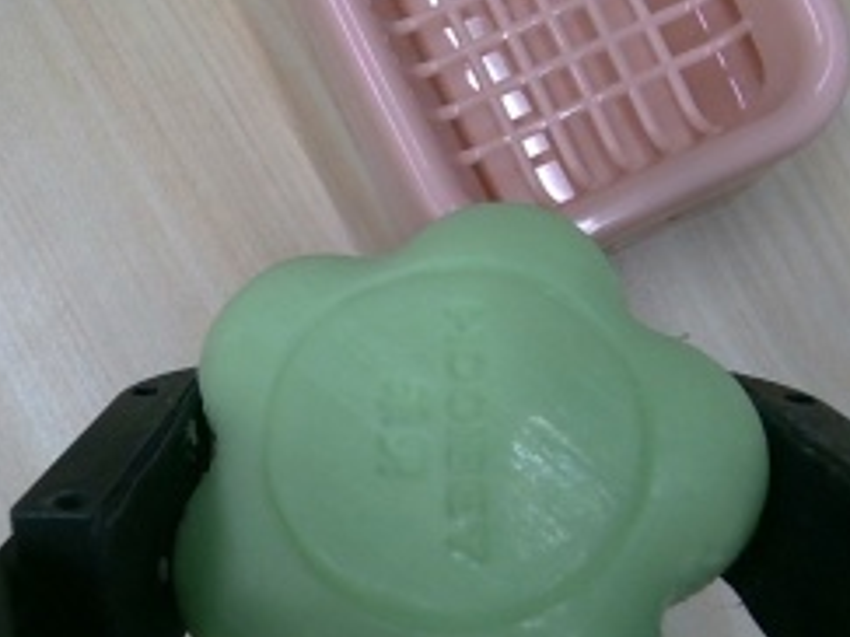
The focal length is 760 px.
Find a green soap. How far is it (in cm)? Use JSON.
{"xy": [484, 484], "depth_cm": 7.1}
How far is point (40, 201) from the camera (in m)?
0.165
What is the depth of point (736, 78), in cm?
15.0
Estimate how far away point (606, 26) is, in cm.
15.8
